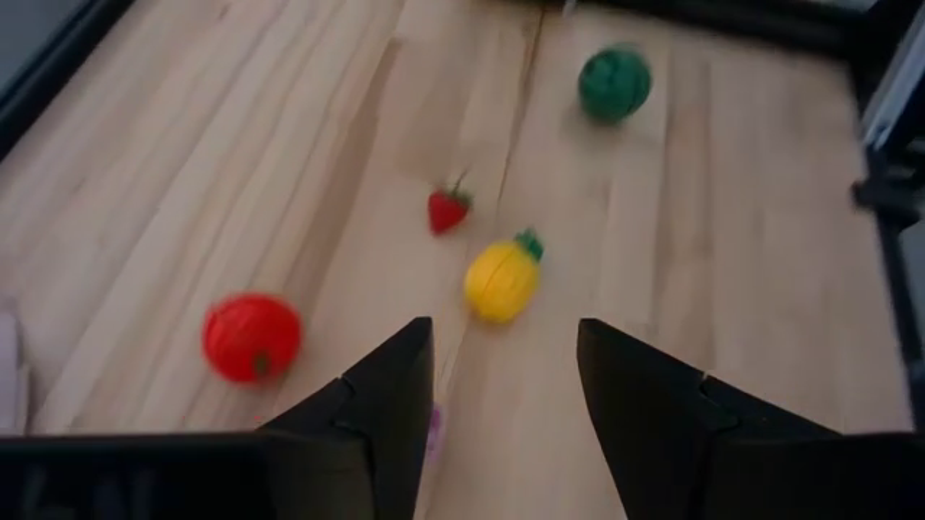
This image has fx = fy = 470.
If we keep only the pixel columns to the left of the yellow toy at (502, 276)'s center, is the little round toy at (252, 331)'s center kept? yes
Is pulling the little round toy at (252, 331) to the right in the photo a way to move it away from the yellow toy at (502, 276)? no
